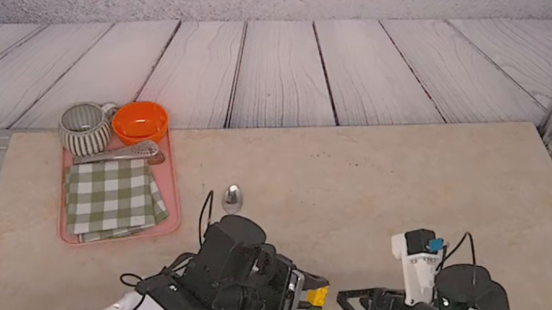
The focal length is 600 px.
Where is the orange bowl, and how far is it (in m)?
(137, 123), 1.206 m
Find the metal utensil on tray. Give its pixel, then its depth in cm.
(147, 152), 113.9 cm
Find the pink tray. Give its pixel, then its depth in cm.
(165, 173), 115.7 cm
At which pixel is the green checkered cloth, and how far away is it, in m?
(106, 198), 1.118 m
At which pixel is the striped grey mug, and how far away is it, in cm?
(82, 125), 122.7 cm
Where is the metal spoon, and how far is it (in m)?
(233, 198), 1.103 m
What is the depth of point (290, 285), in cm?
73.9
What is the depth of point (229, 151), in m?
1.213
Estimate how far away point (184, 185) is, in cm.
114.8
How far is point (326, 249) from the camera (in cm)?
105.7
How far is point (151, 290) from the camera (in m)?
0.622
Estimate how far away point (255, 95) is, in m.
1.211
